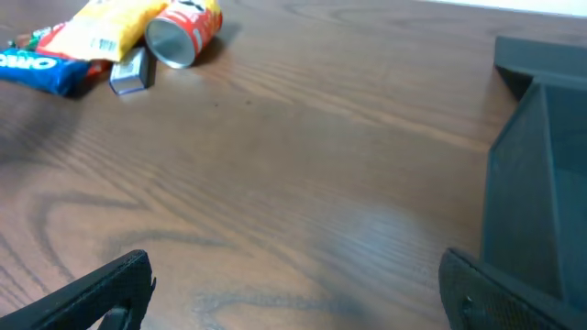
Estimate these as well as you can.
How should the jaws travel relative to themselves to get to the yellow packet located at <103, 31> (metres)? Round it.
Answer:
0.24 m to the left, 0.07 m up, 0.33 m forward.
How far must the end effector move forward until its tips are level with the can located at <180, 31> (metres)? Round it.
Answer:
0.33 m.
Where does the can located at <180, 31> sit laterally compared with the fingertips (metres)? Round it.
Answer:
0.14 m to the left.
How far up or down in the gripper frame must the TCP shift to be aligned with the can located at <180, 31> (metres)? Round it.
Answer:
0.07 m up.
